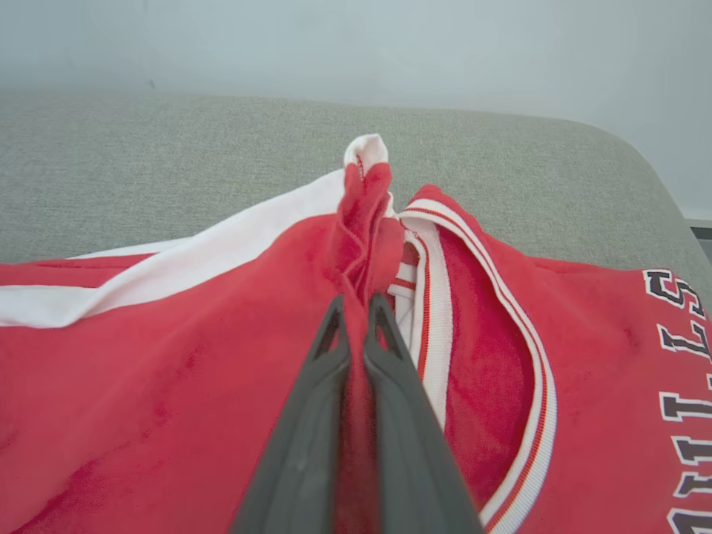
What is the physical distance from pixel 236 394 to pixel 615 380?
16.6 cm

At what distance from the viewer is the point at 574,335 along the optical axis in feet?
0.548

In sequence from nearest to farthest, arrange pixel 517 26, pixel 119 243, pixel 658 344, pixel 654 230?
1. pixel 658 344
2. pixel 119 243
3. pixel 654 230
4. pixel 517 26

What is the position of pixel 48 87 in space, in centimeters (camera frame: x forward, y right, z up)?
(47.5, -39.4, 23.0)

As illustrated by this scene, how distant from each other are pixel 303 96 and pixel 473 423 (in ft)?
1.487

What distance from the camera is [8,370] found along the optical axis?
15.1cm

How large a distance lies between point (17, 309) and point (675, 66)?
68.1 centimetres

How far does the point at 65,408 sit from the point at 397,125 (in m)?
0.284

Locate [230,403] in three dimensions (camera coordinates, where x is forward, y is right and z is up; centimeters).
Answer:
(13.7, -4.9, -5.2)

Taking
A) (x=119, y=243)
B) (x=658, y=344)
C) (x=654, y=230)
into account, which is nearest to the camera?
(x=658, y=344)

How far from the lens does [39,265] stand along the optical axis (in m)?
0.186

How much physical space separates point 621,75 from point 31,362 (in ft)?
2.075

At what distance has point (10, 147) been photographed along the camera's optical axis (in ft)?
0.846

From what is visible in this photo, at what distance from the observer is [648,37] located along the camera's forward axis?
0.416m

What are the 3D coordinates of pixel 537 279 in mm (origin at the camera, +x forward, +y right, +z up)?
(184, 94, -6)

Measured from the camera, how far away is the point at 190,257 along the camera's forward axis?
0.173m

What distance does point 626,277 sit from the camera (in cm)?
19.2

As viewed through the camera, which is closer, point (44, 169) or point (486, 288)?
point (486, 288)

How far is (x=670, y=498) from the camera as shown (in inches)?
5.53

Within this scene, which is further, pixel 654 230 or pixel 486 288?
pixel 654 230

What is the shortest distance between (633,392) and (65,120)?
1.327 ft

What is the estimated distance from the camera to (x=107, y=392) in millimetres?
139

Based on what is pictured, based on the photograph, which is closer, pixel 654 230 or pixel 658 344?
pixel 658 344
